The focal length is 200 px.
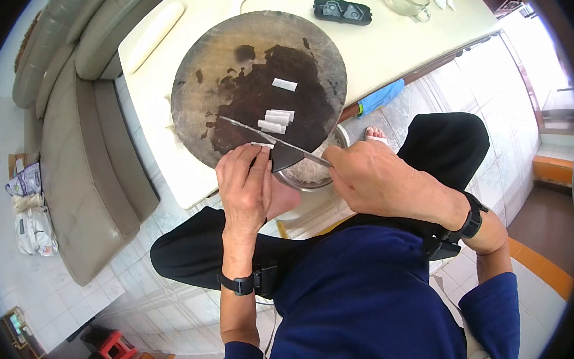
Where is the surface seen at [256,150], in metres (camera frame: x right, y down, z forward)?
(-0.044, -0.042, 0.292)

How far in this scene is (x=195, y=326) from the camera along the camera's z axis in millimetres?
1055

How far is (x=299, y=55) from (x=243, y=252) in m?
0.328

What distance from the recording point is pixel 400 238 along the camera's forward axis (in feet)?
1.072

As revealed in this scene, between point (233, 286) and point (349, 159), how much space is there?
270 mm

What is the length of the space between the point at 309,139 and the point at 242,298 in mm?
286

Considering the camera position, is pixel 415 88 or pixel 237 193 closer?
pixel 237 193

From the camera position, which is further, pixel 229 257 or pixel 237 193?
pixel 229 257

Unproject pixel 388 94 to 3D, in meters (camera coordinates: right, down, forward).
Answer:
(0.363, -0.305, 0.616)

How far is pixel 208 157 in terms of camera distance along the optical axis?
32.1cm

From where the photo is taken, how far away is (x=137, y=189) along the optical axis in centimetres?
77.0

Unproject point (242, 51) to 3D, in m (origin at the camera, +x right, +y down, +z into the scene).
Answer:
(-0.074, -0.224, 0.296)

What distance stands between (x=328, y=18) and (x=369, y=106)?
403mm

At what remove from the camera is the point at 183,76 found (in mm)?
312

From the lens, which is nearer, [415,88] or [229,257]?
[229,257]

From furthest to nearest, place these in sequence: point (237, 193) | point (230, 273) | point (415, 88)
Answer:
point (415, 88) → point (230, 273) → point (237, 193)

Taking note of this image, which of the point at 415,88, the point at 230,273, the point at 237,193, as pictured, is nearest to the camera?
the point at 237,193

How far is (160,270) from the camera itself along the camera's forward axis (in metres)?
0.356

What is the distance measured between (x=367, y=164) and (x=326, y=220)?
0.683 metres

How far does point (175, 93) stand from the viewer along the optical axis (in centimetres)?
31.8

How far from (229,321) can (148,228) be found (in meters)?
0.973

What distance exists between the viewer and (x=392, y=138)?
2.512 feet

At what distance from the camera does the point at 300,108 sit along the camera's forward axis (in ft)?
0.973
